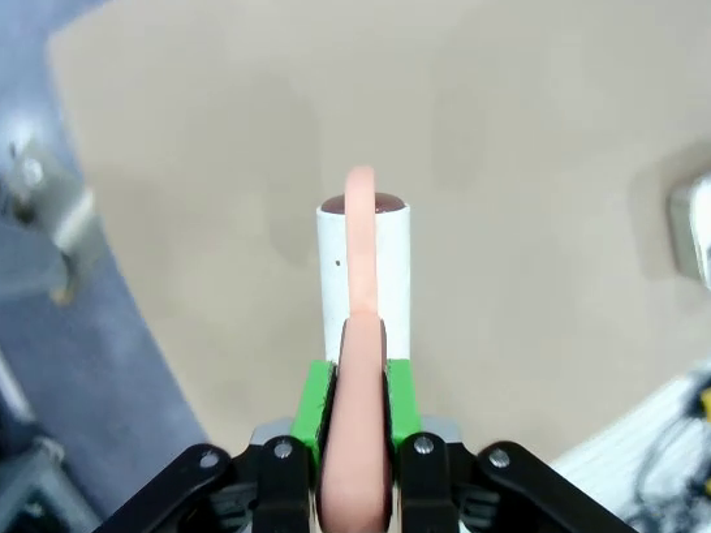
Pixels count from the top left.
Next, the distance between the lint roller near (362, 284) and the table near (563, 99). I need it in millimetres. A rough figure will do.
342 millimetres
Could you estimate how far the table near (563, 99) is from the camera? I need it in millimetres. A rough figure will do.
405 millimetres
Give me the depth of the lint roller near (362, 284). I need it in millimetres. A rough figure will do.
180 millimetres
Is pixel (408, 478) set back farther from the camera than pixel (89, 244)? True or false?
False
